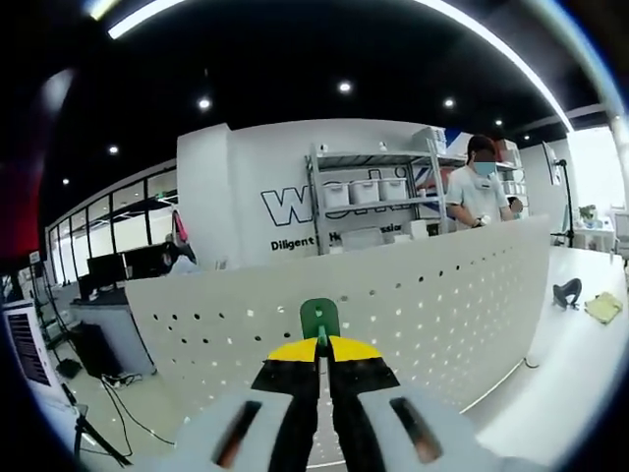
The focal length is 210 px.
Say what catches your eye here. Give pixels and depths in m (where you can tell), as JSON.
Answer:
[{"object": "shelf rack", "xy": [369, 202], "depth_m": 2.099}, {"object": "white perforated mounting plate", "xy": [433, 304], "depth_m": 0.182}, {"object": "person", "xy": [474, 192], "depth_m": 1.225}, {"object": "yellow cloth", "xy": [601, 307]}, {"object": "green hook", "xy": [319, 319], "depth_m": 0.129}]

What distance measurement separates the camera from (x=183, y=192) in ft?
6.866

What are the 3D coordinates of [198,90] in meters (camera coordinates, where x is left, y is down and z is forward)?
(1.464, -1.805, 1.689)

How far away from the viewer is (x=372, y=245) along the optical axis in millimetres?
2076

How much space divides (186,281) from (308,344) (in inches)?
4.64

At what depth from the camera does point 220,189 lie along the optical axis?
2173 mm

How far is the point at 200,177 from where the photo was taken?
6.945ft

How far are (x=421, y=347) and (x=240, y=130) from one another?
299.9 centimetres

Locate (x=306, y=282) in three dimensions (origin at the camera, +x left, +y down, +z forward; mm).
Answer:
(11, 33, 161)

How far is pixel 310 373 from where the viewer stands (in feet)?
0.228

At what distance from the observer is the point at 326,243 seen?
217.9 centimetres

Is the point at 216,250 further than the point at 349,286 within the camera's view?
Yes

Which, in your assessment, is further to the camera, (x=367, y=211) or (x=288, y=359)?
(x=367, y=211)

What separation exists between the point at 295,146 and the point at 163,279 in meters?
2.713

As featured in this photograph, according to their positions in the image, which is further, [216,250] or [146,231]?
[146,231]

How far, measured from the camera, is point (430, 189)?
8.076 ft

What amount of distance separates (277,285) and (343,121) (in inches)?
119.42

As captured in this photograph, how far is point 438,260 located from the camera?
0.179 metres
